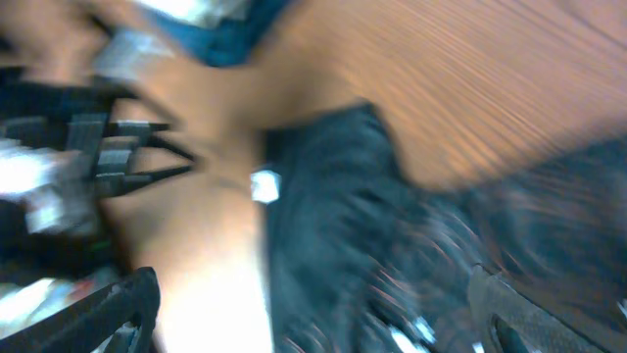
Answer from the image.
- Estimate how far the spot at column 258, row 317 lies from the spot at column 153, row 306 in the physical scene.
[a] 41 centimetres [b] 28 centimetres [c] 14 centimetres [d] 20 centimetres
- [b] 28 centimetres
- What's the distance from my viewpoint to the spot at column 439, row 116?
[a] 19 centimetres [b] 36 centimetres
- [b] 36 centimetres
- What's the camera's distance to the spot at column 258, row 317?
[a] 21 centimetres [b] 59 centimetres [c] 35 centimetres [d] 99 centimetres
- [c] 35 centimetres
- Estimate the distance from the camera to the spot at column 599, row 307.
[a] 48 centimetres [b] 165 centimetres [c] 89 centimetres [d] 26 centimetres
- [d] 26 centimetres
- quick q: the spot at column 604, row 299 farther from cam than the spot at column 105, row 290?
[a] No [b] Yes
- [b] Yes
- Tell me: the spot at column 153, row 306 or the spot at column 76, row 112, which is nearer the camera?
[a] the spot at column 76, row 112 [b] the spot at column 153, row 306
- [b] the spot at column 153, row 306
- How far apart are the spot at column 599, row 307 and the spot at column 439, row 116 in real space, point to point?
[a] 15 centimetres [b] 22 centimetres
- [b] 22 centimetres
